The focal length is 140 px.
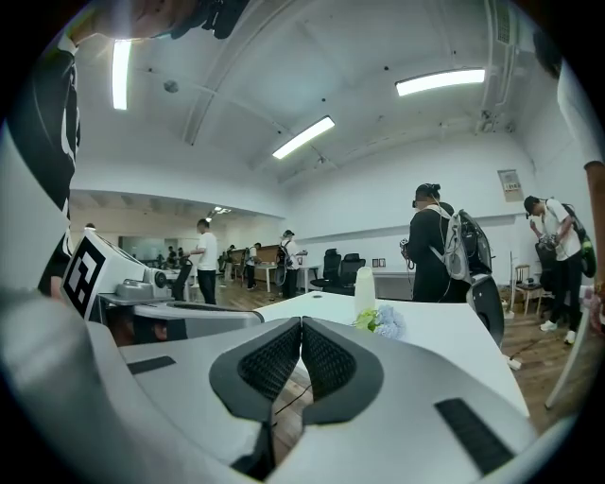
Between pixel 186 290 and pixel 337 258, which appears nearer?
pixel 186 290

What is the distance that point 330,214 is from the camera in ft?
10.95

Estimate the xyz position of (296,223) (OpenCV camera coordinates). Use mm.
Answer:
(-179, -656, 4018)

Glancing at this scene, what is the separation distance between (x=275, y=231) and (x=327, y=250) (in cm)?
205.6

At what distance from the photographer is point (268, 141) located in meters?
2.60

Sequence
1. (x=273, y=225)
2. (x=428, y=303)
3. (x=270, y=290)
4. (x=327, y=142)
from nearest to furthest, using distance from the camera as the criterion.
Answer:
(x=428, y=303), (x=327, y=142), (x=270, y=290), (x=273, y=225)

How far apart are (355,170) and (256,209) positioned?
2.53 m

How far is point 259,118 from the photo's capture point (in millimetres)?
1995

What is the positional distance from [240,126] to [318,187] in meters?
2.26

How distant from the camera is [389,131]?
2.06 metres

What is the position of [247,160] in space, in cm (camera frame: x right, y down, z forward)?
(-140.1, -218.5, 314.3)

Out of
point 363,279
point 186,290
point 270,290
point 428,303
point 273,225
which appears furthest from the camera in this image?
point 273,225

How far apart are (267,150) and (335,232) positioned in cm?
248.5

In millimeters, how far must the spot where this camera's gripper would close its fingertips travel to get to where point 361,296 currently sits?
441

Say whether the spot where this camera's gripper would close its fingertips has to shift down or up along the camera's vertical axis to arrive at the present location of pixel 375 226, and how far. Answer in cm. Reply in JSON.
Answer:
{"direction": "up", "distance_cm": 46.1}

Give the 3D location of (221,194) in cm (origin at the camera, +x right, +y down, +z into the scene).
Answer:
(-176.8, -114.4, 276.4)

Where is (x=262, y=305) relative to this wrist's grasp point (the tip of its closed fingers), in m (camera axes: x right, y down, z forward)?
(-0.825, 1.172, 2.651)

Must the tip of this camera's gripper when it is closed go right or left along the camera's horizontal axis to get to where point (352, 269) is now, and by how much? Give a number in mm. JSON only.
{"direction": "right", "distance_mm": 966}

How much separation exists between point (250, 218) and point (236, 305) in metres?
4.00

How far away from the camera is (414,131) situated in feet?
5.84

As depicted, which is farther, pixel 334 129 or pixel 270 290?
pixel 270 290

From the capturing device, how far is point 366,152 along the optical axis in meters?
2.59

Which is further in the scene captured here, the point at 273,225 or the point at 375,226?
the point at 273,225

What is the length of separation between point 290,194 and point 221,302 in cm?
347.9

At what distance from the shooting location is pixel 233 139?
2.41 meters

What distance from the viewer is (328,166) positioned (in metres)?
3.18

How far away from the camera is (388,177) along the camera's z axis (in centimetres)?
241.9
